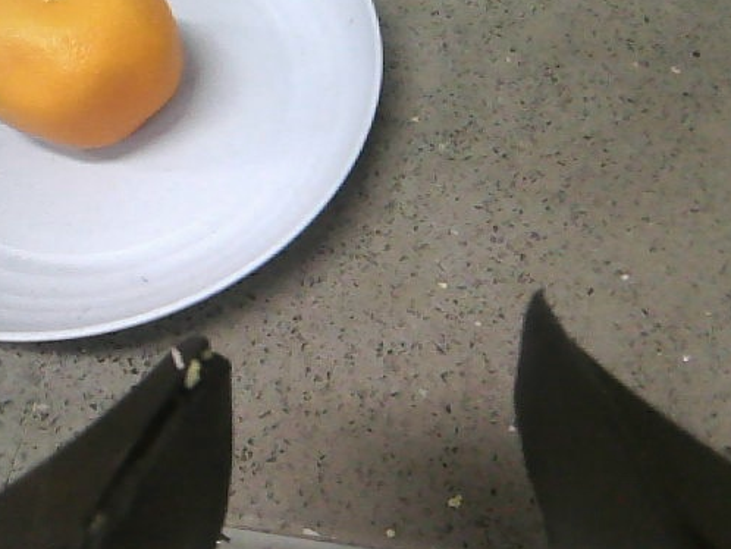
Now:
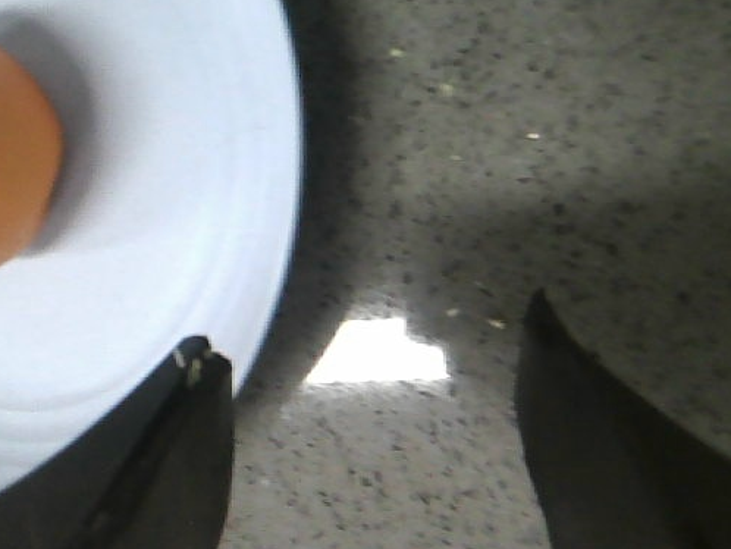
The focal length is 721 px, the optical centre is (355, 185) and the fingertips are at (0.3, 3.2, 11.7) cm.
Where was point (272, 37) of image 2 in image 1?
[351, 80]
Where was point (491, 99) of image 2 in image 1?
[467, 160]
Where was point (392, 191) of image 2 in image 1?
[392, 194]
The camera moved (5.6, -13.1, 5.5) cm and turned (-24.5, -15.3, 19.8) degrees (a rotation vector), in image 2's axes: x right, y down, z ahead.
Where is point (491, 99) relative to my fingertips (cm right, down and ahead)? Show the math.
Same point in image 1: (467, 160)
Lens distortion: small
With the camera's turn undone = (467, 160) rotated by (24.5, 15.3, -19.8) degrees = (627, -273)
Shift in y = -273 - 99 = -372 px
Pixels from centre = -273 - 185 = -458 px
Depth = (focal length × move down - pixels from centre × move ahead) / shift = (721 × (-13.1) - (-458) × 5.5) / (-372) = (-9445.1 - (-2519)) / (-372) = -6926.1 / (-372) = 18.6 cm
Right of the camera = (x - centre x) × depth / focal length = (491 - 355) × 18.6 / 721 = 3.5 cm
Down from the camera = (y - centre y) × depth / focal length = (99 - 185) × 18.6 / 721 = -2.2 cm
From the fingertips = (right, down, depth) - fingertips = (3.5, -2.2, 18.6) - (0.3, 3.2, 11.7) = (3.2, -5.4, 6.9) cm
Between the fingers? no
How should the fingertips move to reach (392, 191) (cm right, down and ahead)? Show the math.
Same point in image 1: (392, 194)
Lens distortion: small
With the camera's turn undone = (392, 194) rotated by (24.5, 15.3, -19.8) degrees = (547, -190)
Shift in y = -190 - 191 = -381 px
Pixels from centre = -190 - 185 = -375 px
Depth = (focal length × move down - pixels from centre × move ahead) / shift = (721 × (-13.1) - (-375) × 5.5) / (-381) = (-9445.1 - (-2062.5)) / (-381) = -7382.6 / (-381) = 19.4 cm
Right of the camera = (x - centre x) × depth / focal length = (392 - 355) × 19.4 / 721 = 1.0 cm
Down from the camera = (y - centre y) × depth / focal length = (191 - 185) × 19.4 / 721 = 0.2 cm
From the fingertips = (right, down, depth) - fingertips = (1.0, 0.2, 19.4) - (0.3, 3.2, 11.7) = (0.7, -3.0, 7.7) cm
Between the fingers? no
